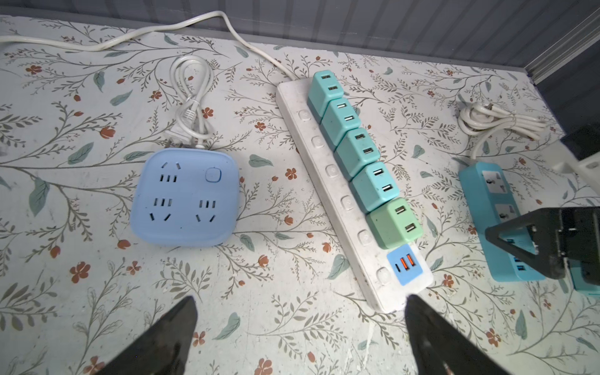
Would a rightward sideways sweep of the gripper, in the camera's view, be the direction that could clip the blue socket block seen at <373, 188>? Answer: Yes
When the gripper slides sideways to push the blue socket block seen at <373, 188>, which side of the gripper leads, left or right, from the camera's view? Answer: Right
A caption banner slides in from one edge of the photo. From which edge, bottom or top, must it come to cover the blue socket block seen at <373, 188> before the white power strip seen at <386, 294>? Answer: Top
